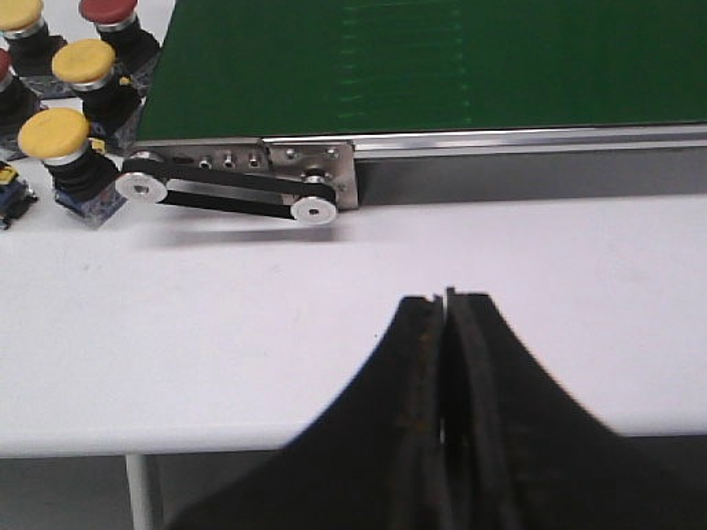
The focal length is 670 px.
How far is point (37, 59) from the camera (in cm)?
48.7
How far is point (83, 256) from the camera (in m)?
0.43
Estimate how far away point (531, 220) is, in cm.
44.9
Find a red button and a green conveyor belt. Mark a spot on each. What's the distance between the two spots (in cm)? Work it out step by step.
Red button: pixel (105, 4), depth ~ 46.6 cm
Green conveyor belt: pixel (264, 59), depth ~ 44.0 cm
Offset across the image ~ 12.3 cm
Depth offset = 46.6 - 44.0 = 2.6 cm
Distance = sqrt(offset across the image**2 + depth offset**2) = sqrt(12.3**2 + 2.6**2) = 12.6 cm
